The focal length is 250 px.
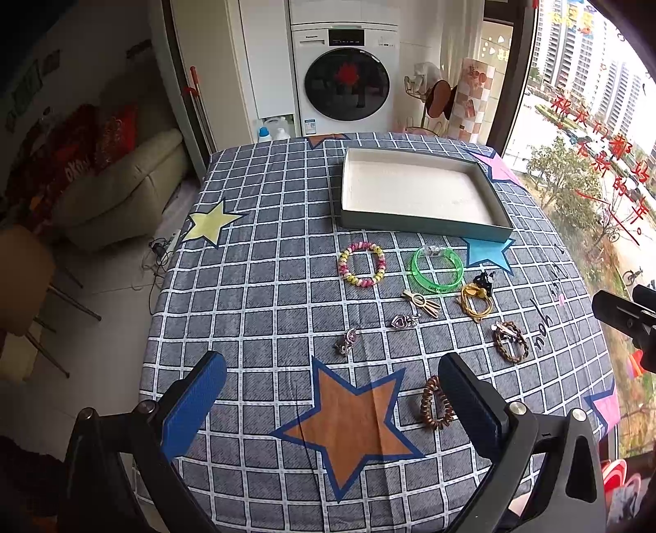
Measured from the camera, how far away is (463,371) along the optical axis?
0.283 ft

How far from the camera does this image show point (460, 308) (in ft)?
0.990

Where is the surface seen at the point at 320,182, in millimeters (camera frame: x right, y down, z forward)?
(-19, -186, 455)

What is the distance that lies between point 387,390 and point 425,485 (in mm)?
123

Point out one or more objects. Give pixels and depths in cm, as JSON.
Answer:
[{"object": "washing machine", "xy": [344, 78], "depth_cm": 110.4}, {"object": "checked tablecloth", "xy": [266, 254], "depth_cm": 36.2}]

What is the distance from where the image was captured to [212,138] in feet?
3.363

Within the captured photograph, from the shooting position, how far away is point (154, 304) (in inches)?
37.48

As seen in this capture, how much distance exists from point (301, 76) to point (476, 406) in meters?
1.604

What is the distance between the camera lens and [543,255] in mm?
343

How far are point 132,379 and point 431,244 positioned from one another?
1175 millimetres

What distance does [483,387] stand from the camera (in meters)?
0.076

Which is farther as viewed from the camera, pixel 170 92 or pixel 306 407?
pixel 170 92

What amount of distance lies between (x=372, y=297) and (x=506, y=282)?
216 mm

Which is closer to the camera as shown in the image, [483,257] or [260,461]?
[260,461]

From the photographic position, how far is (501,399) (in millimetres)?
68

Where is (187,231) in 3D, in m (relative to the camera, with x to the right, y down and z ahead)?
(-0.257, -0.088, 0.396)

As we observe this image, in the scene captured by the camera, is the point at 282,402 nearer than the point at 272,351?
Yes

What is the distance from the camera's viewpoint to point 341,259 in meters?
0.343
